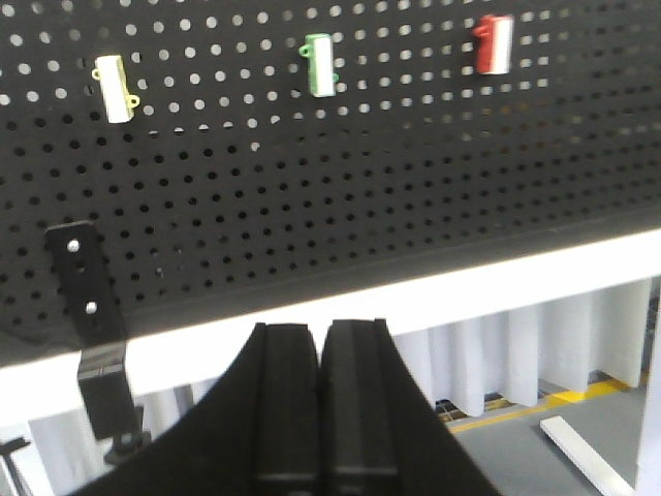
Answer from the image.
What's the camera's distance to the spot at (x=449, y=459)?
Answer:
2.8 inches
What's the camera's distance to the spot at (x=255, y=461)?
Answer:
2.8 inches
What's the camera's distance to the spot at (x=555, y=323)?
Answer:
56.3 inches
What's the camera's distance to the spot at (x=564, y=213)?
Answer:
16.7 inches
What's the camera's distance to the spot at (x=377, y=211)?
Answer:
14.9 inches
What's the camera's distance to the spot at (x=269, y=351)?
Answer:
3.9 inches
